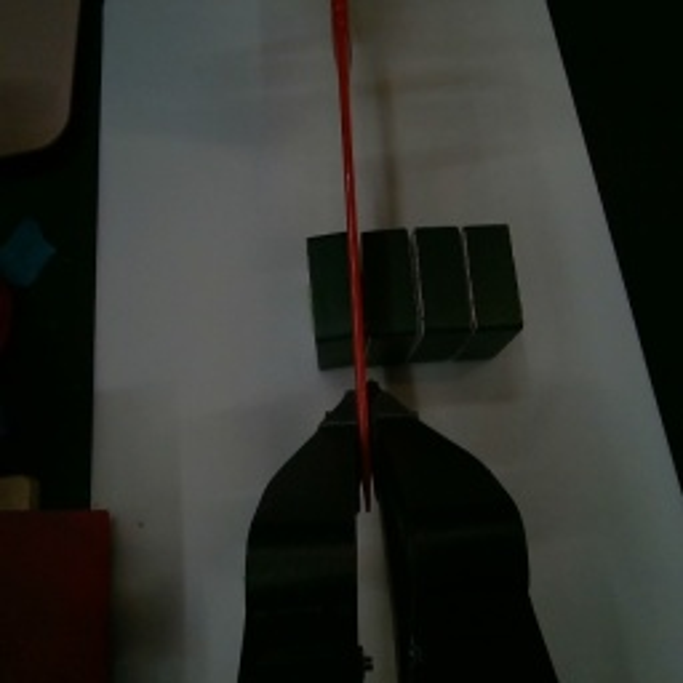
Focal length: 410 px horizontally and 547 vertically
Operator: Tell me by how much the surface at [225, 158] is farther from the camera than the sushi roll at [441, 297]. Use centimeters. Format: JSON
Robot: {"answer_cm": 5.3}
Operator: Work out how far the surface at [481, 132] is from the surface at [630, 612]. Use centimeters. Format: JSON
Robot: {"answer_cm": 17.4}
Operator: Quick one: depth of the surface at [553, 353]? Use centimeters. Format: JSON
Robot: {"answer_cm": 18.6}
